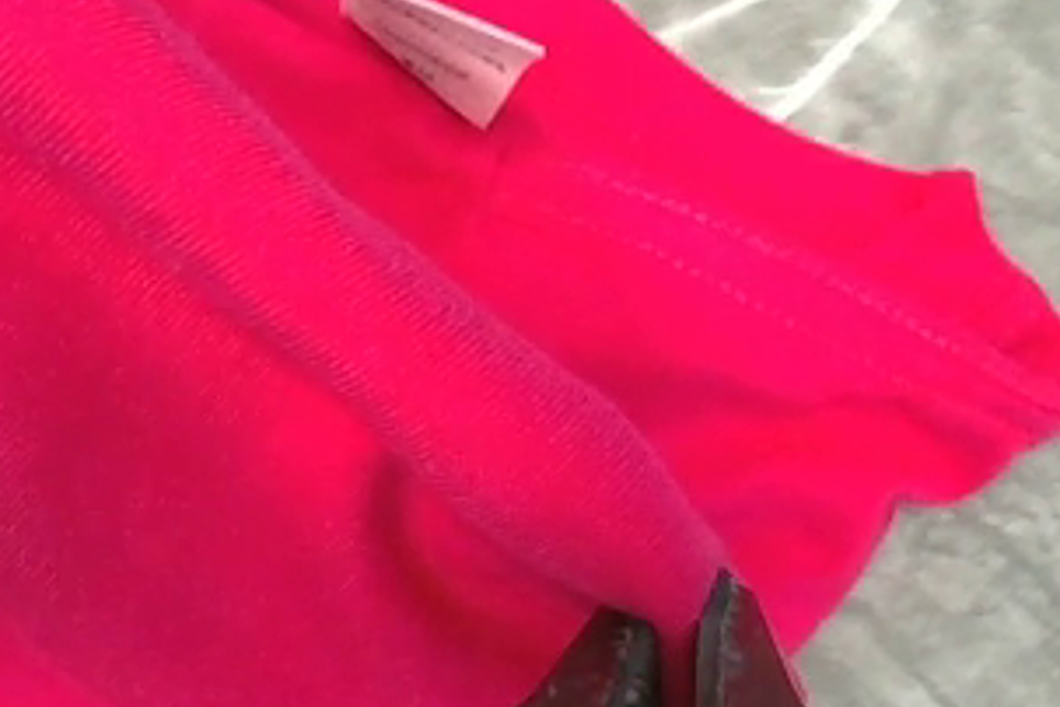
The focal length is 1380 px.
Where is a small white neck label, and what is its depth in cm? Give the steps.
Location: (449, 50)
Opposite edges: (344, 15), (511, 87)
Size in pixels = sqrt((511 - 344)^2 + (87 - 15)^2) = 182 px
True size ≈ 2.5 cm
Depth = focal length * true size / size in pixels = 1380 * 2.5 / 182 = 19.0 cm
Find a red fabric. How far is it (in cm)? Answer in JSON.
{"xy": [124, 425], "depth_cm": 15.6}
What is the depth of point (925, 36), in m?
0.224
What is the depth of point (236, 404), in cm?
15.6
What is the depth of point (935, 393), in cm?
20.6
